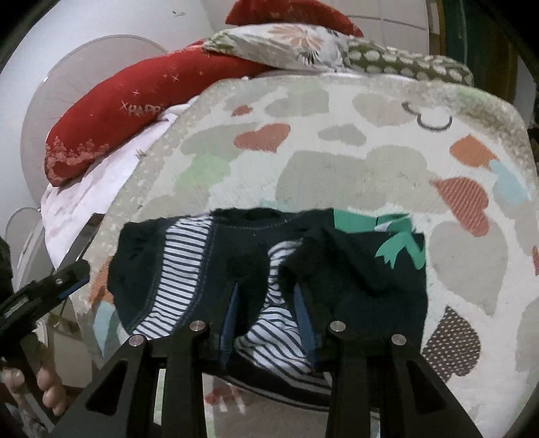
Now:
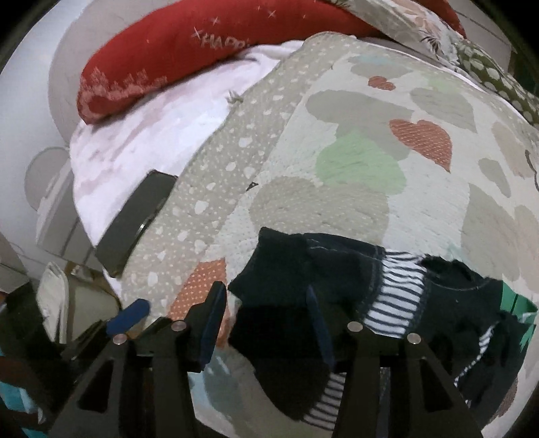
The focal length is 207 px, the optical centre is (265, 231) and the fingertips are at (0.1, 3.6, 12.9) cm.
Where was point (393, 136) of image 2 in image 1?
[234, 146]
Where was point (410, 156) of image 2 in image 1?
[241, 155]
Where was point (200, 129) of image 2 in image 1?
[122, 180]
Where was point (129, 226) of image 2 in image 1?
[77, 249]
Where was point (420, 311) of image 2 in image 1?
[209, 246]
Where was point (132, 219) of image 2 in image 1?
[80, 244]
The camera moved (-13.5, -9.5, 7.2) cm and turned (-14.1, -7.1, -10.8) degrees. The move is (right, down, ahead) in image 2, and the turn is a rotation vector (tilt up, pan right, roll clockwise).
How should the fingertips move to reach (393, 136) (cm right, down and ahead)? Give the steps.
Same point in image 1: (234, 146)
Lens distortion: too large to triangulate
Depth ≈ 19.1 cm
Right of the camera ≈ 15.1 cm
Down from the camera ≈ -11.2 cm
From the fingertips = (right, down, depth) − fingertips = (15.1, -11.2, 19.1) − (0.1, 3.6, 12.9) = (15.0, -14.8, 6.2) cm
Between the fingers? no
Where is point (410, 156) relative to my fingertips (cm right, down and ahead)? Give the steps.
Same point in image 1: (241, 155)
Lens distortion: too large to triangulate
Depth ≈ 17.7 cm
Right of the camera ≈ 16.0 cm
Down from the camera ≈ -8.4 cm
From the fingertips = (right, down, depth) − fingertips = (16.0, -8.4, 17.7) − (0.1, 3.6, 12.9) = (15.9, -12.0, 4.8) cm
Between the fingers? no
